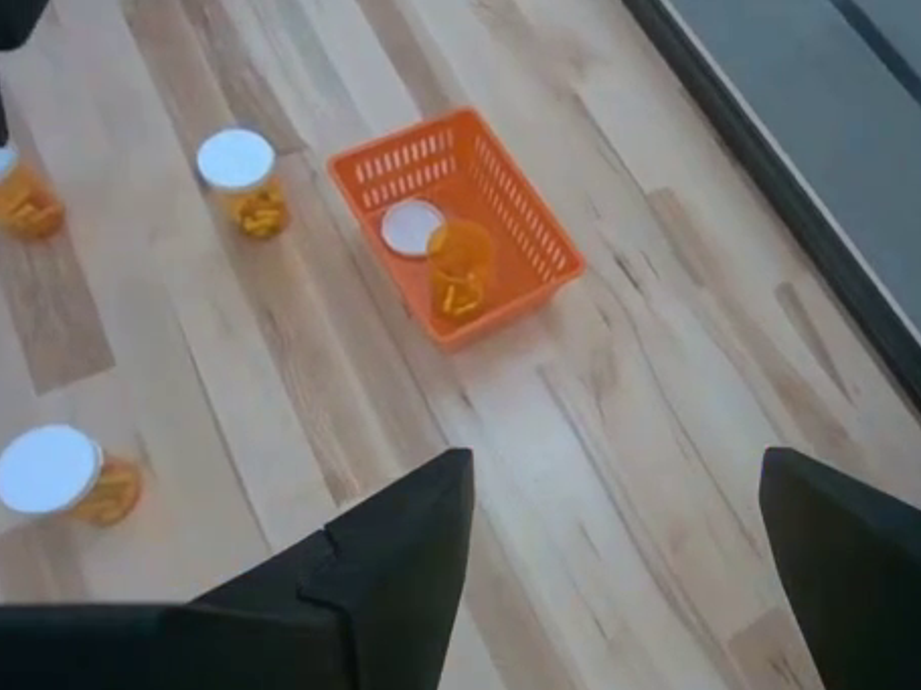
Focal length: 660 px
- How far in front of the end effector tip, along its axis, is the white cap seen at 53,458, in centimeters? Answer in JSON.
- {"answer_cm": 19.3}
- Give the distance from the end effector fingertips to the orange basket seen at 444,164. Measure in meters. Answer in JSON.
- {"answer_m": 0.424}
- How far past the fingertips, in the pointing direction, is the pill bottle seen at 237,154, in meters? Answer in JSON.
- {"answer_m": 0.333}
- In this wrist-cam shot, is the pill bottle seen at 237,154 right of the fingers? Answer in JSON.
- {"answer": false}
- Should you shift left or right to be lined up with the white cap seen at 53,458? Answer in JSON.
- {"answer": "left"}
